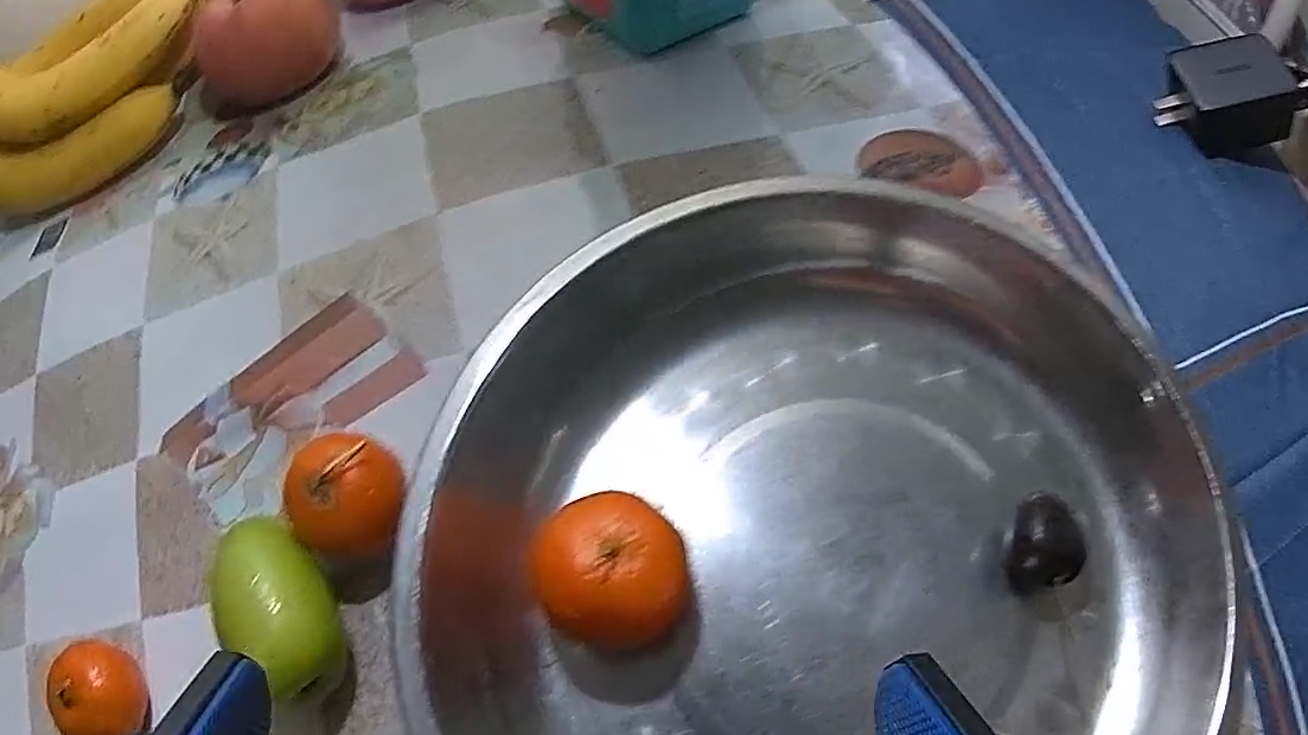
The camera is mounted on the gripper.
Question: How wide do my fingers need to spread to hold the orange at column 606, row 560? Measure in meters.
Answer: I'd say 0.037 meters.

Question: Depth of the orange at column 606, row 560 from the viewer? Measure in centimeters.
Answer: 16.6 centimeters or so.

